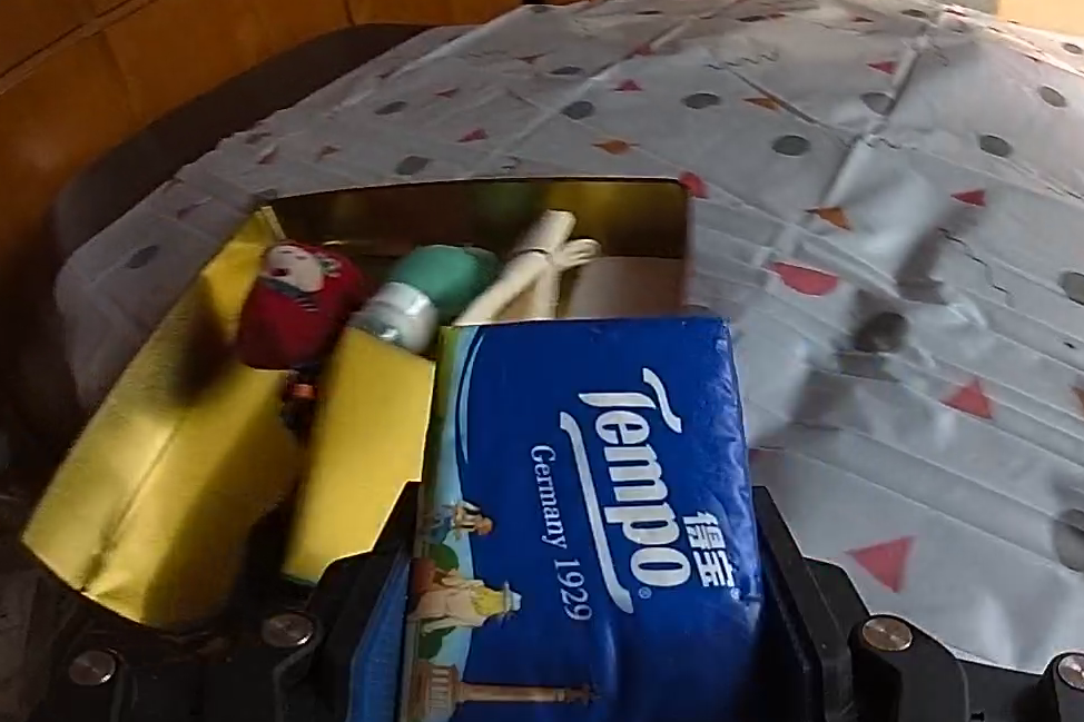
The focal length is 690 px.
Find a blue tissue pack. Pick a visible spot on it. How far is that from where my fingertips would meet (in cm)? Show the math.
Where the fingertips would meet: at (589, 509), depth ≈ 12.9 cm
Blue tissue pack: at (585, 574), depth ≈ 9.0 cm
Ahead = object depth - fingertip depth = 9.0 - 12.9 = -3.9 cm
Right of the fingertips ≈ -0.1 cm
Down from the fingertips ≈ -0.2 cm
Total distance = √(ahead² + right² + down²) = √((-3.9)² + (-0.1)² + (-0.2)²) = 3.9 cm
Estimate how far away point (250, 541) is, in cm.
25.5
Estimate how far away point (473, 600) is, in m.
0.088
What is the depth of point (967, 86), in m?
0.500
